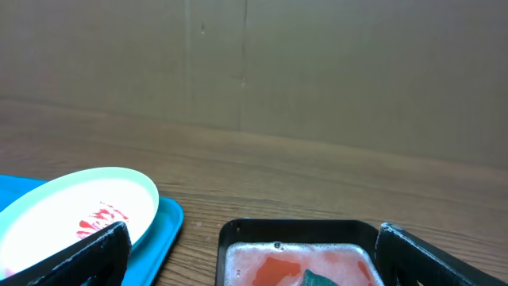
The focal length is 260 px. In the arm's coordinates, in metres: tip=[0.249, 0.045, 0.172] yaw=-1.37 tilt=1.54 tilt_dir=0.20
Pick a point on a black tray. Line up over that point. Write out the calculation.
Black tray: pixel (298, 233)
Going straight down, the gripper lands: below the picture
Offset right in the picture ≈ 0.065 m
Offset up in the picture ≈ 0.163 m
Picture right, in the arm's axes = (cos(yaw), sin(yaw)) = (cos(-1.37), sin(-1.37)) = (0.199, -0.980)
Picture up, in the arm's axes = (-sin(yaw), cos(yaw)) = (0.980, 0.199)
Move = offset right × picture right + offset up × picture up = 0.065 × (0.199, -0.980) + 0.163 × (0.980, 0.199) = (0.173, -0.031) m
New position = tip + move = (0.249, 0.045) + (0.173, -0.031) = (0.422, 0.014) m
Length of the move = √(0.173² + (-0.031)²) = 0.176 m
Lined up to begin with (within 0.02 m)? 0.176 ≥ 0.02, so no
